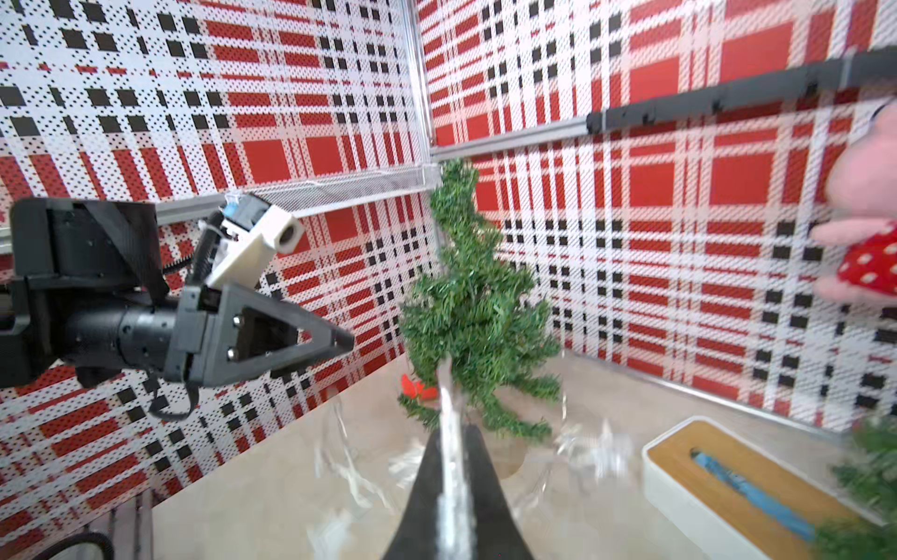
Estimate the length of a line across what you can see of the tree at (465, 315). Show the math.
Real span ≈ 17.4 cm
Opposite edges: (406, 347), (532, 280)
Span in pixels = √((532 − 406)² + (347 − 280)²) = 143 px
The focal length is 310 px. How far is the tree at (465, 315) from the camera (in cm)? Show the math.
Depth = focal length × real span / span in pixels = 310 × 17.4 / 143 = 37.7 cm
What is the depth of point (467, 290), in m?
0.405
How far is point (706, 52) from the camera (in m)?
0.438
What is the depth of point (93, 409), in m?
0.487
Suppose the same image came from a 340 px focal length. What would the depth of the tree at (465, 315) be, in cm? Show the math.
Depth = focal length × real span / span in pixels = 340 × 17.4 / 143 = 41.4 cm
